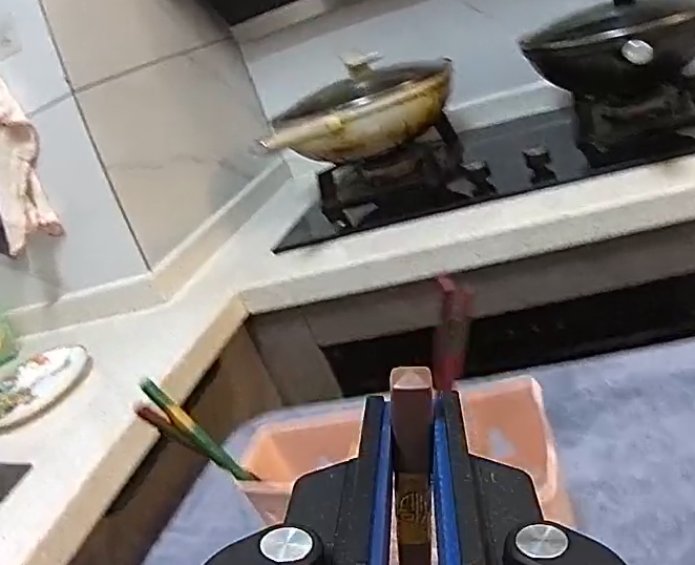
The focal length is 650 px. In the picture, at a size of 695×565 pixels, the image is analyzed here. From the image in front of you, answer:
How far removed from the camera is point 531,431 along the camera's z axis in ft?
1.179

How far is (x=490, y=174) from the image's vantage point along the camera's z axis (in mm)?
966

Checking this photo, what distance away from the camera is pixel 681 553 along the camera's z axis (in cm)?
35.3

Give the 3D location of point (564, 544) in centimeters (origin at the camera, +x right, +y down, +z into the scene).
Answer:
(2.6, 3.2, 7.2)

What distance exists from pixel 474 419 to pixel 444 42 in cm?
105.0

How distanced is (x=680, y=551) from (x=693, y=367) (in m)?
0.203

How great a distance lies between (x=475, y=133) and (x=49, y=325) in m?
0.876

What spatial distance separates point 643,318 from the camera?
2.630ft

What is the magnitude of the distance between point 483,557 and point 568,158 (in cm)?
92.4

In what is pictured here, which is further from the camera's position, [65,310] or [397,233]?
[65,310]

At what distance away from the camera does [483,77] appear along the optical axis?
49.75 inches

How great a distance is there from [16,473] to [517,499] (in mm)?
727

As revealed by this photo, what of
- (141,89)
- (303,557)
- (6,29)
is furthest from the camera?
(141,89)

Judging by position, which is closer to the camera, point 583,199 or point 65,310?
point 583,199

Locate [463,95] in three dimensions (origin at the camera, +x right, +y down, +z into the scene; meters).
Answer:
(0.236, -0.387, 1.292)

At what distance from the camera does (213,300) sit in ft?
3.041

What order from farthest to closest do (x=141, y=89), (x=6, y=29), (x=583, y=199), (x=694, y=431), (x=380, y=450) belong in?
(x=141, y=89), (x=6, y=29), (x=583, y=199), (x=694, y=431), (x=380, y=450)

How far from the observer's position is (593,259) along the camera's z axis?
779 millimetres

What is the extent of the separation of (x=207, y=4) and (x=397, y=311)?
815 millimetres

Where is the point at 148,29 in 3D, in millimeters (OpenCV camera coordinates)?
(-363, -443, 1063)

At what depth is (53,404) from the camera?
0.794m

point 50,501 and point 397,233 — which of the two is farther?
point 397,233

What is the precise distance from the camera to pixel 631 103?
0.928m
